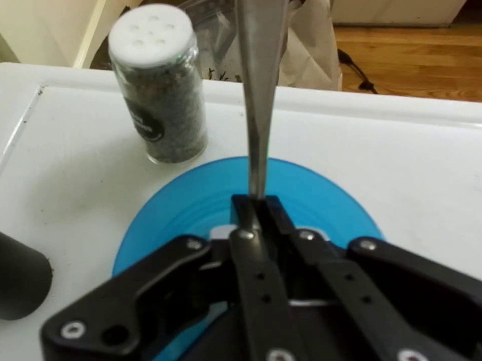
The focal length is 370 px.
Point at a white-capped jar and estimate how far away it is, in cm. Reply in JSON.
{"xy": [153, 50], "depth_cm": 16.3}
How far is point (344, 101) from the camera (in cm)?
24.6
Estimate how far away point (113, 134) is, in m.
0.257
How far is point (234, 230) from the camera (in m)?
0.133
